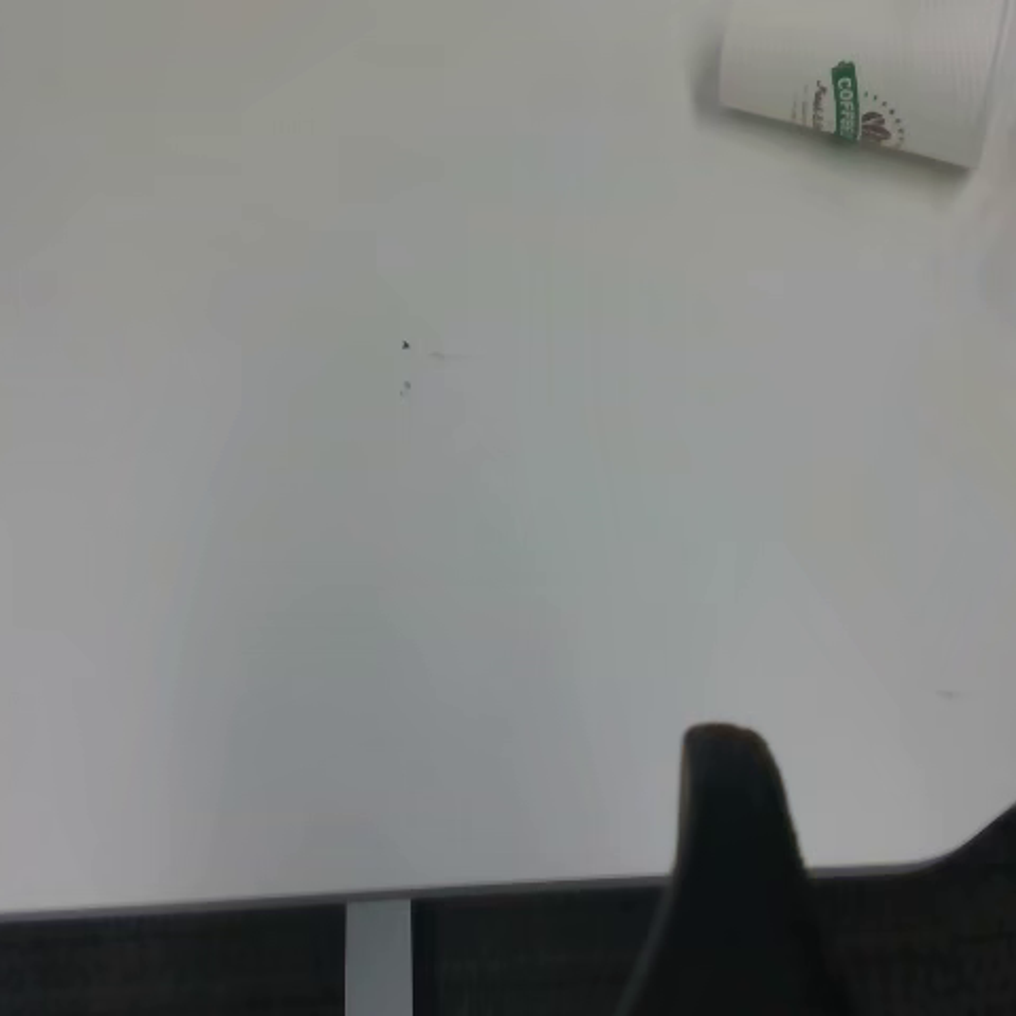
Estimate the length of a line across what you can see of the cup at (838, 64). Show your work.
Actual size ≈ 11.8 cm
Edges: (722, 48), (988, 86)
Size in pixels = √((988 − 722)² + (86 − 48)²) = 269 px
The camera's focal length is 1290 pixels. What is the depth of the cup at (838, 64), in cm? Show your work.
Distance = focal length × actual size ÷ size in pixels = 1290 × 11.8 ÷ 269 = 56.6 cm
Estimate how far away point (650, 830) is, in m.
0.482
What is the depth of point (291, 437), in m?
0.559
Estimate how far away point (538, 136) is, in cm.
63.5
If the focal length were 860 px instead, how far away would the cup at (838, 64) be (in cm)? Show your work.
Distance = focal length × actual size ÷ size in pixels = 860 × 11.8 ÷ 269 = 37.7 cm
